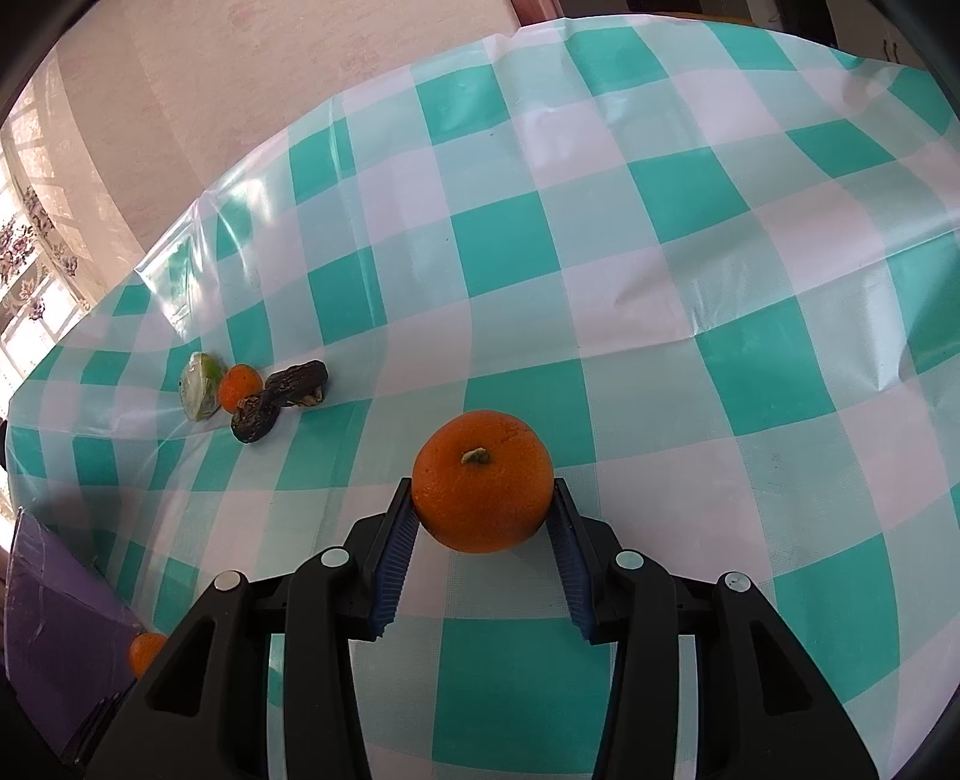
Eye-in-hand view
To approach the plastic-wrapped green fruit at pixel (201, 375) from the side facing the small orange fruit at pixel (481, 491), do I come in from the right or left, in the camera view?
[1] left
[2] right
2
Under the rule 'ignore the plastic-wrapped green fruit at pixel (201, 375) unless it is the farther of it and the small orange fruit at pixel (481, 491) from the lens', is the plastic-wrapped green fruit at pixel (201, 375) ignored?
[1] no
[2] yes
1
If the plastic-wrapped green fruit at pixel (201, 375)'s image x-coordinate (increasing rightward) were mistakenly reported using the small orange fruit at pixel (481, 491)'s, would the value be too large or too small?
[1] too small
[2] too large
2
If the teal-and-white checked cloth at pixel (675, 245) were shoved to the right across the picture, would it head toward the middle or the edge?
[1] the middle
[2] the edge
2
